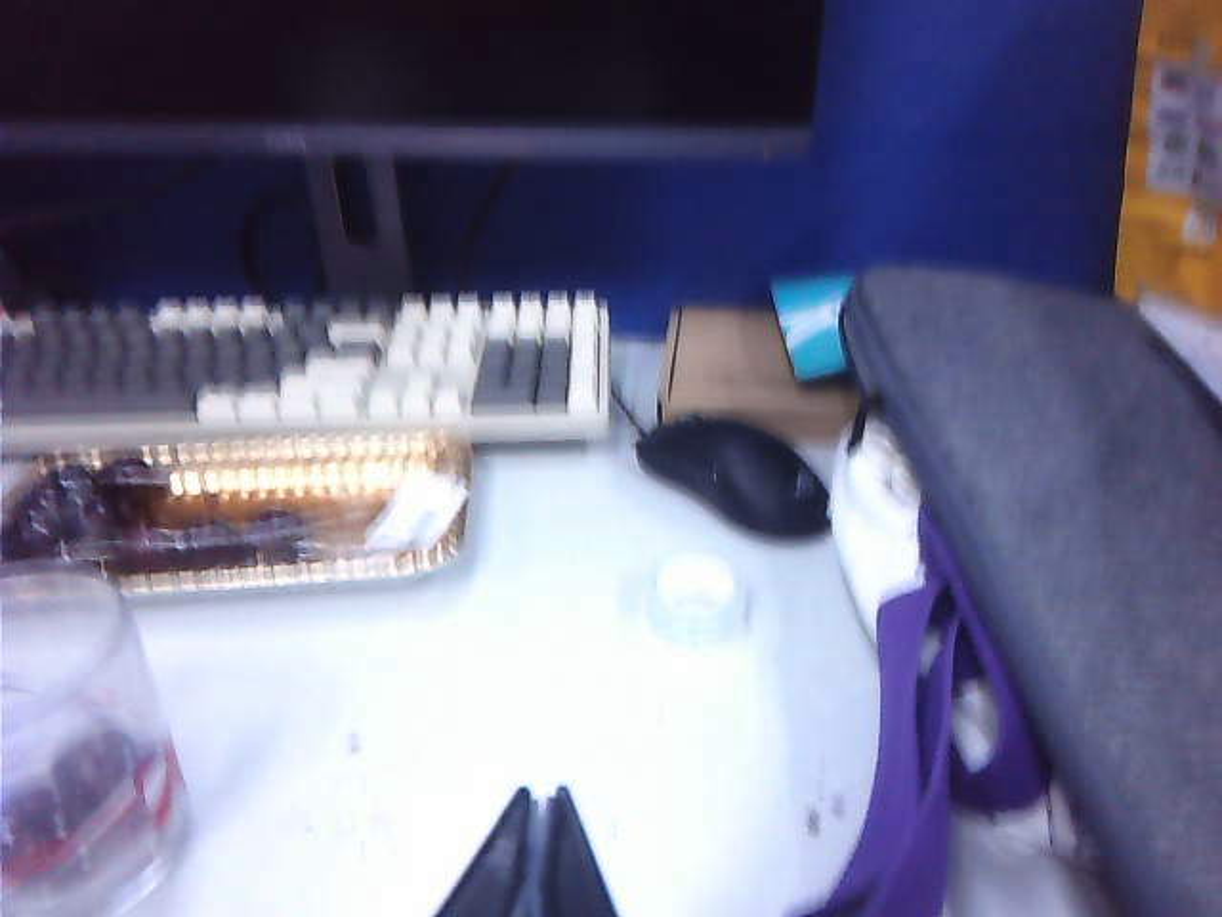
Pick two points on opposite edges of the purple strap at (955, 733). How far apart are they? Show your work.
True size ≈ 5.2 cm
Edge pixels: (881, 716), (1037, 752)
Apparent size = √((1037 - 881)² + (752 - 716)²) = 160 px
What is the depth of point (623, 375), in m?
0.64
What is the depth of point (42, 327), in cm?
60.2
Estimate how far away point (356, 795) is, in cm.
31.5
